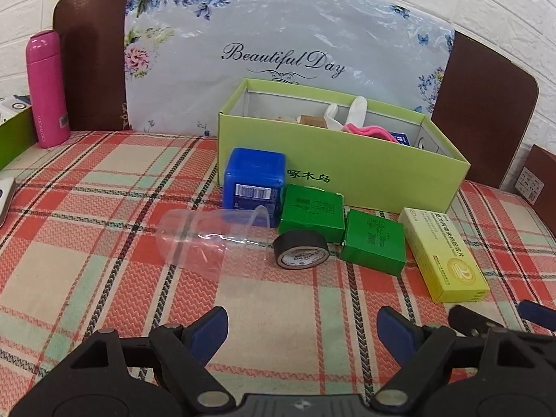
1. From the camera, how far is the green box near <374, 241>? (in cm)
27.7
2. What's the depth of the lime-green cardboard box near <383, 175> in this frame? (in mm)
316
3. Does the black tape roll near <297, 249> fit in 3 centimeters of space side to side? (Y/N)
N
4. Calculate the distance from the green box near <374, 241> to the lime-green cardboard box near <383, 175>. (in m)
0.084
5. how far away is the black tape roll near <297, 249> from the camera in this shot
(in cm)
25.1
